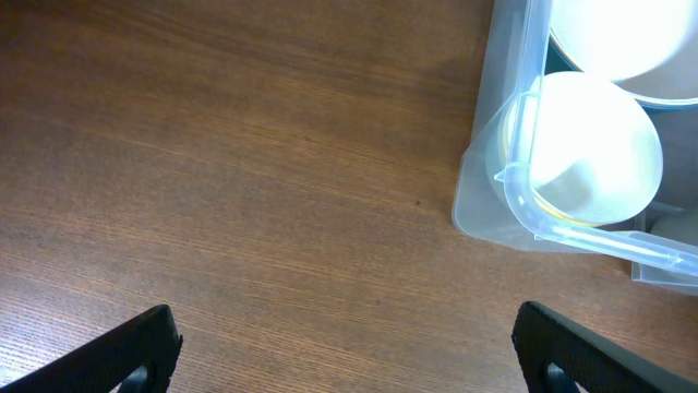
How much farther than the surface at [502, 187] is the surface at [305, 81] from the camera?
13.5 centimetres
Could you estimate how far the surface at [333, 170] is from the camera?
31.2 centimetres
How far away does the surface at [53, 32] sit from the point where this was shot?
32.1 centimetres
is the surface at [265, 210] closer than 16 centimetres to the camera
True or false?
false
